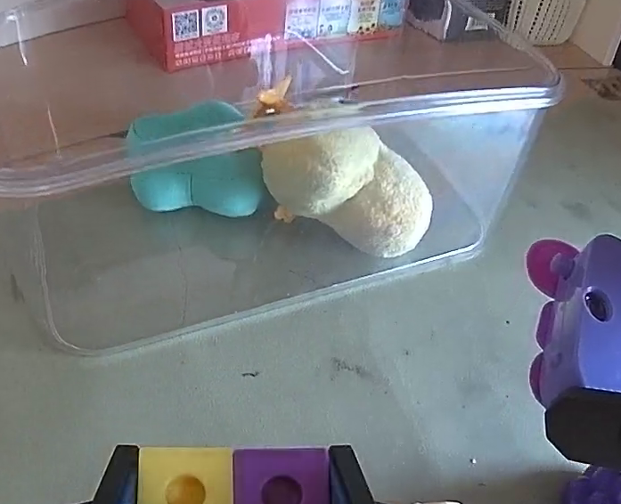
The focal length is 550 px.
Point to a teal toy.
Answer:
(191,166)

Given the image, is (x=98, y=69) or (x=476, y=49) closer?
(x=476, y=49)

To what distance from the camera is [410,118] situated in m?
0.17

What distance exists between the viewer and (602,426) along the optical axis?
0.10 m

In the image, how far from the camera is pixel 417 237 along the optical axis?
0.24 metres

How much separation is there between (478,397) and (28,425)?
0.18 m

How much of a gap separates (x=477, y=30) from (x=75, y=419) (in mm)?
256

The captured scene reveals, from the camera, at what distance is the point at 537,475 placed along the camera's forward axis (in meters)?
0.19

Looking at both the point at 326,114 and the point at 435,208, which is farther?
the point at 435,208

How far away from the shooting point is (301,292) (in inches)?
9.22

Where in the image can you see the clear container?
[257, 148]

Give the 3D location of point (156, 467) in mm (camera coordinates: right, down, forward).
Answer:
(-30, 43, 101)

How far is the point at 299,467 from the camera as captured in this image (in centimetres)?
10.6

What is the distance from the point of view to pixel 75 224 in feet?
0.51

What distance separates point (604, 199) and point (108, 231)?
0.984ft

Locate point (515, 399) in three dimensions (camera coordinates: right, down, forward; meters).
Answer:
(0.087, 0.058, 0.212)

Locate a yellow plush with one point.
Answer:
(355, 188)

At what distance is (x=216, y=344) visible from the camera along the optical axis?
8.44 inches

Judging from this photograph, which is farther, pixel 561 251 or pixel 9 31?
pixel 9 31
